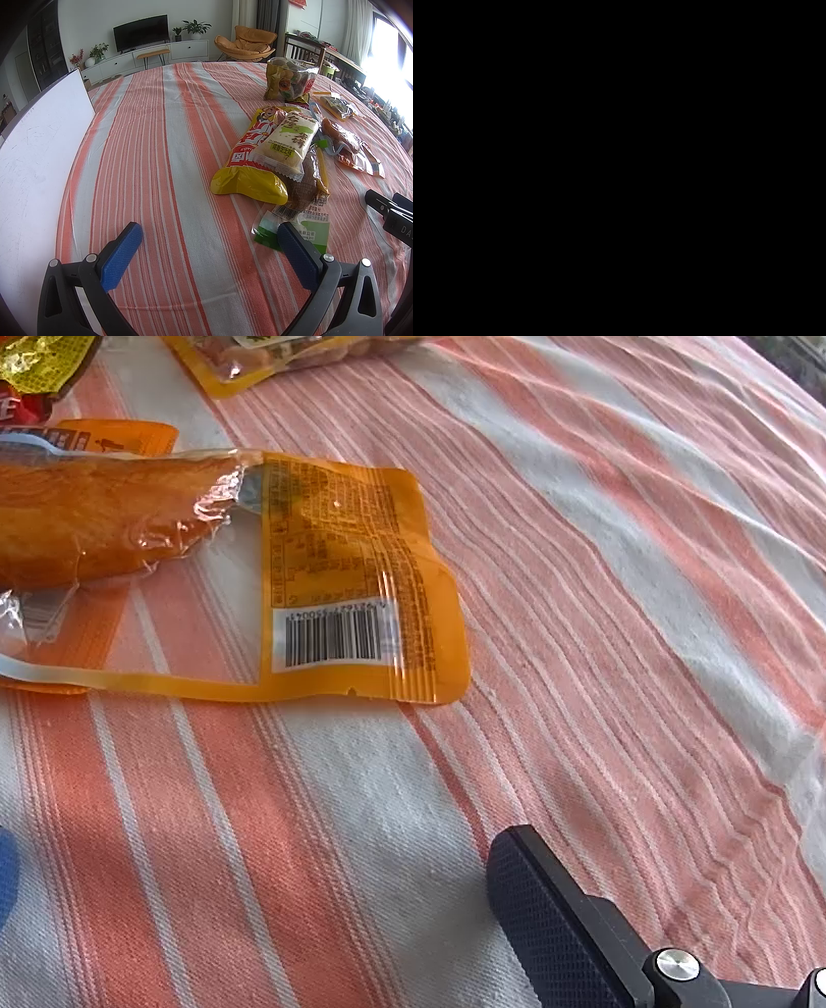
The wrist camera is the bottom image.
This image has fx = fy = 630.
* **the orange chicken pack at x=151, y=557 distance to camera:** 143 mm
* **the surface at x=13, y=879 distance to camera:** 96 mm
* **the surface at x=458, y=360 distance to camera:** 255 mm
